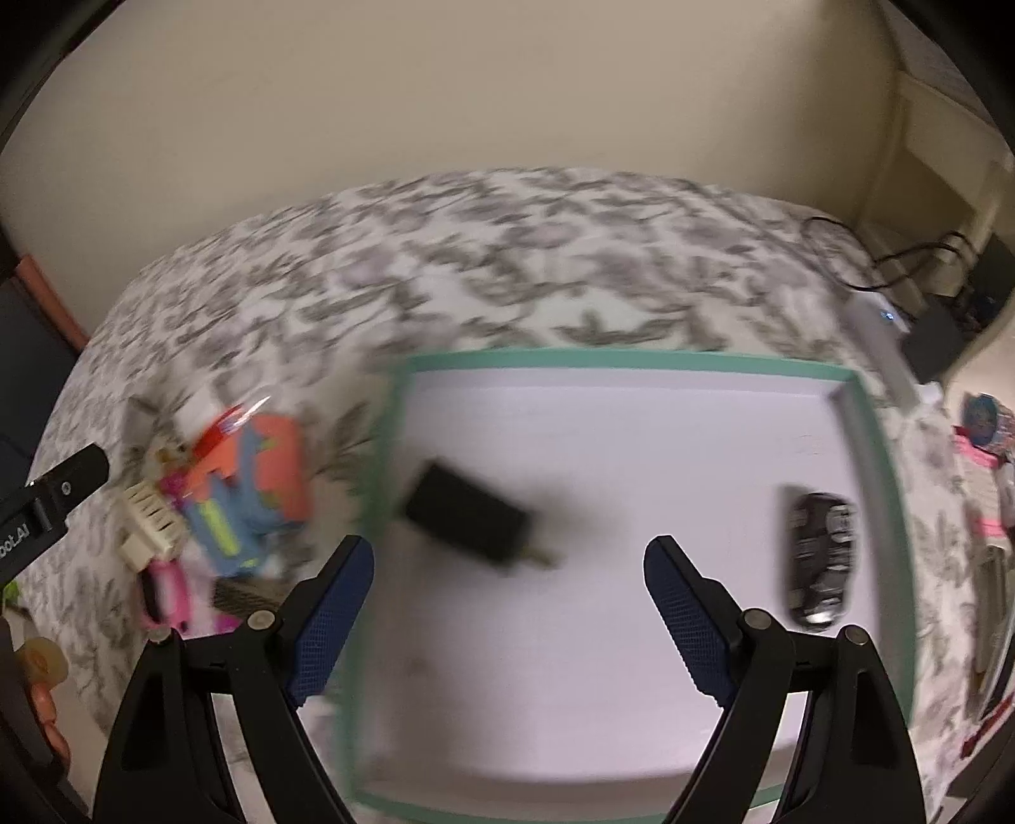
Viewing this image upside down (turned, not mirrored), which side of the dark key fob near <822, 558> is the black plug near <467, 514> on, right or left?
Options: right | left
right
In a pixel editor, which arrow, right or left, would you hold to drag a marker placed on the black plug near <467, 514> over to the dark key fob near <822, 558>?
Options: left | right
right
